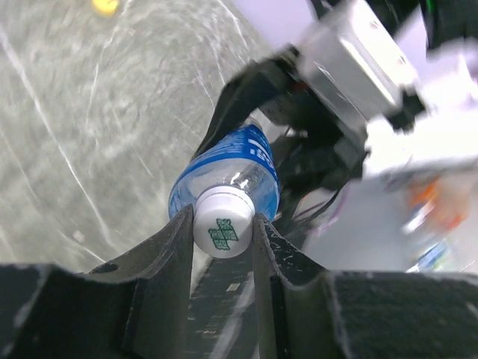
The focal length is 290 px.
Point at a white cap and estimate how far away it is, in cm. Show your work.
Location: (225, 211)
Endpoints: (194, 219), (251, 224)
Apparent span = √((251 - 194)² + (224 - 219)²) = 57 px
Real span ≈ 2.7 cm
Depth = focal length · real span / apparent span = 290 · 2.7 / 57 = 13.7 cm
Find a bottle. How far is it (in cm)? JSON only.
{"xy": [229, 183], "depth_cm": 15.2}
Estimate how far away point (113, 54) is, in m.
0.380
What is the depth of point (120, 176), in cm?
33.6
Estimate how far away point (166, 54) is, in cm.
43.3
